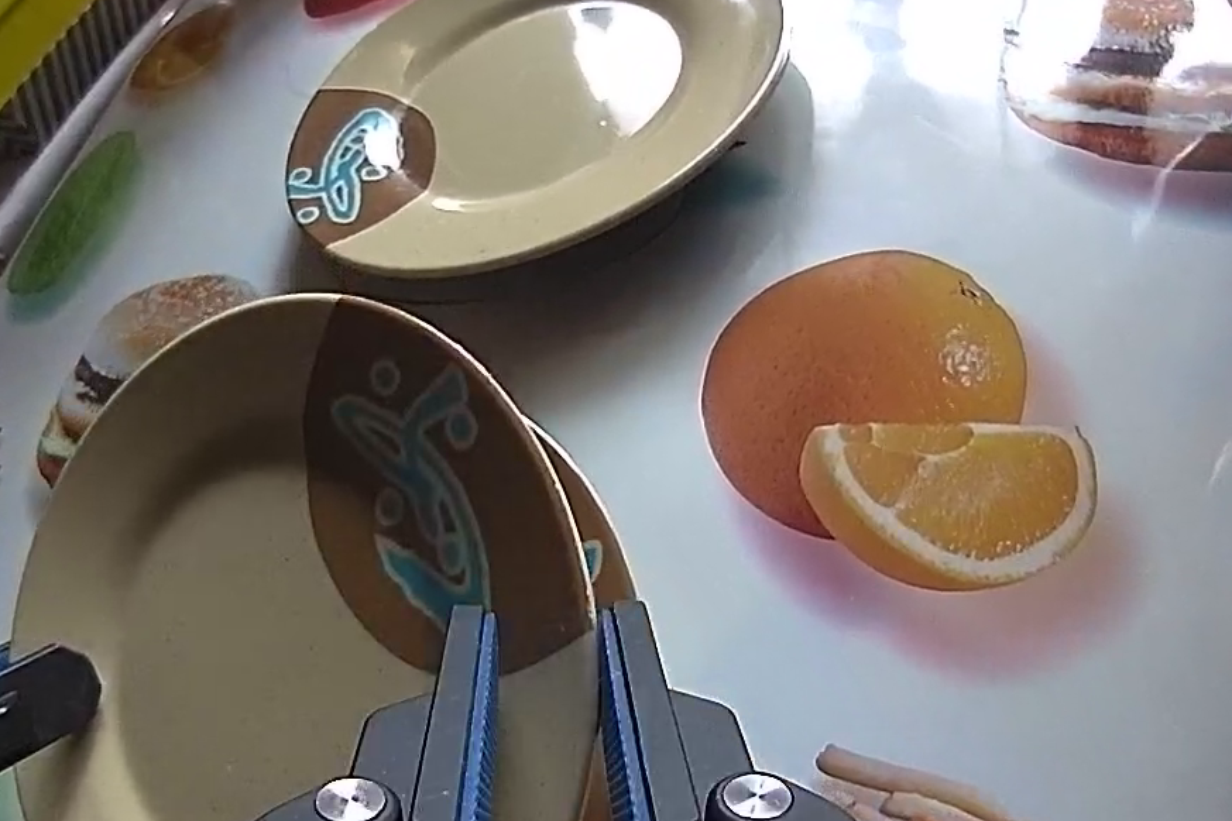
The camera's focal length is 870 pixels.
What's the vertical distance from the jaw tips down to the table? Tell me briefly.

The drop is 27 mm.

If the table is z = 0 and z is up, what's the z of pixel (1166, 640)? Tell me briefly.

Its height is 0 mm.

